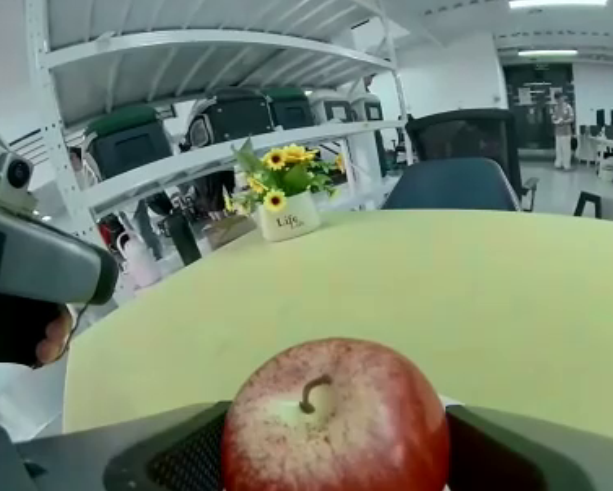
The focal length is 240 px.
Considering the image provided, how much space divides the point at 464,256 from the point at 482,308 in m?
0.100

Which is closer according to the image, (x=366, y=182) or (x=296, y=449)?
(x=296, y=449)

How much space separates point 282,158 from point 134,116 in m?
0.697

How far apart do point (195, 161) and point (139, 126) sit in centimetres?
26.3

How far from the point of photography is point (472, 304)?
0.583 ft

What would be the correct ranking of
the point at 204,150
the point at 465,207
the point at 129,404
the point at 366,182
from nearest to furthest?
the point at 129,404 → the point at 465,207 → the point at 204,150 → the point at 366,182

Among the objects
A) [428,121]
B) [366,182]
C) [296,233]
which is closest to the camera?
[296,233]

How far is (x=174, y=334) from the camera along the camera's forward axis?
10.79 inches

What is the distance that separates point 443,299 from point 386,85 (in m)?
5.880

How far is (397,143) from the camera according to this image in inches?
201.54

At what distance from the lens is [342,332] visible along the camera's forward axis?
0.643ft

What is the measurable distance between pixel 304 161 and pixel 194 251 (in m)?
0.619

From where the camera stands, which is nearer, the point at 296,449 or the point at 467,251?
the point at 296,449

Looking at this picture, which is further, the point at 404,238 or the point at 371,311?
the point at 404,238

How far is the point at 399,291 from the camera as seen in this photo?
22.6 cm

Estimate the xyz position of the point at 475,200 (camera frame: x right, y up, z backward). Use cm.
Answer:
(44.2, 13.4, -56.7)

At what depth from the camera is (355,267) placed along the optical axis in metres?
0.299

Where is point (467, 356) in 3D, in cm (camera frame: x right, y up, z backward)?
(11.0, -7.4, -13.4)

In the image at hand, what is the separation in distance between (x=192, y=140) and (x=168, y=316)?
0.880 metres

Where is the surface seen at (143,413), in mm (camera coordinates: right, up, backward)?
(-147, -138, -164)

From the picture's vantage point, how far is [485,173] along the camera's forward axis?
1.874 ft

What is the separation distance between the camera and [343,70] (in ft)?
4.995

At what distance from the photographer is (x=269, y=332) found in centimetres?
22.4
